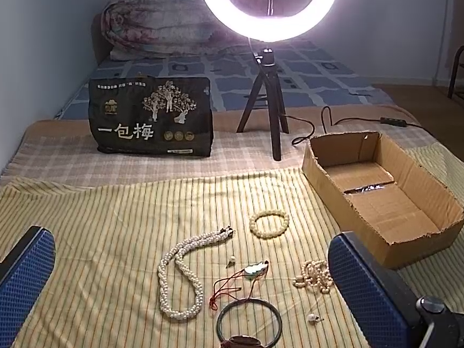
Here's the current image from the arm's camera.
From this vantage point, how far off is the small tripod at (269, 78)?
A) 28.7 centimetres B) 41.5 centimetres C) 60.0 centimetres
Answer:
C) 60.0 centimetres
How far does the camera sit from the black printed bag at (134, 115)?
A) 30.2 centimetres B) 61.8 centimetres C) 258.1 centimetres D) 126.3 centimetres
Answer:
B) 61.8 centimetres
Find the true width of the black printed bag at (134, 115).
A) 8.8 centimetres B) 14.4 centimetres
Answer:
B) 14.4 centimetres
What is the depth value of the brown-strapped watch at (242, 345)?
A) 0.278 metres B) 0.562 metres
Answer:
A) 0.278 metres
